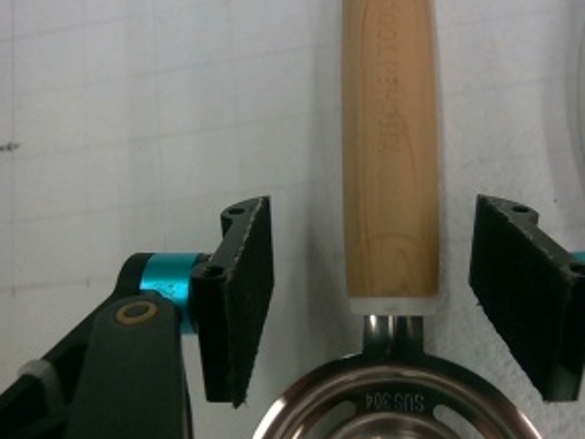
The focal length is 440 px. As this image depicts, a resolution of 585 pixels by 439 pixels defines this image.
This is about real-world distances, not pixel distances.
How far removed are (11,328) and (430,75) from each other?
0.141 m

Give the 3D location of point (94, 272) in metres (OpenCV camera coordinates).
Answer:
(-0.059, 0.016, 0.136)

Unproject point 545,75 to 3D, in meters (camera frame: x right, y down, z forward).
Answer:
(0.069, -0.039, 0.114)

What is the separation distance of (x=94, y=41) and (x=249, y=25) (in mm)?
51

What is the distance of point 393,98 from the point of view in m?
0.106

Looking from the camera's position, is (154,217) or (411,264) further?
(154,217)

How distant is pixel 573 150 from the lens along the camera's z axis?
0.110 metres

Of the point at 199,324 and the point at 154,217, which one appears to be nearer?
the point at 199,324

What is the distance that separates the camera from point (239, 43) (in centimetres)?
13.5

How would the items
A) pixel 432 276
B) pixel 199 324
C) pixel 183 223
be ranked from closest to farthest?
pixel 199 324, pixel 432 276, pixel 183 223

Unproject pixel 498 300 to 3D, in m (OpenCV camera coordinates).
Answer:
(0.040, 0.016, 0.081)

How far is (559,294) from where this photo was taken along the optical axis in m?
0.063

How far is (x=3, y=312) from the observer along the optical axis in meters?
0.139

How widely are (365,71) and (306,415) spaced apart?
80 mm

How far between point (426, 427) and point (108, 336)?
6.0 centimetres

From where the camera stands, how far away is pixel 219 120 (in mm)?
134

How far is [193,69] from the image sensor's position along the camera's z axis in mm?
137

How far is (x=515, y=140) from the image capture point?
4.49 inches

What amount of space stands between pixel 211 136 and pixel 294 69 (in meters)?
0.032

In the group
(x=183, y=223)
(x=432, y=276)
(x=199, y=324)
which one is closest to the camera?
(x=199, y=324)

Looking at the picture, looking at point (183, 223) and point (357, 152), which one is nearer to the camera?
point (357, 152)

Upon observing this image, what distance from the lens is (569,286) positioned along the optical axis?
0.061 metres

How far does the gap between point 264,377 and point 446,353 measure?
50 mm
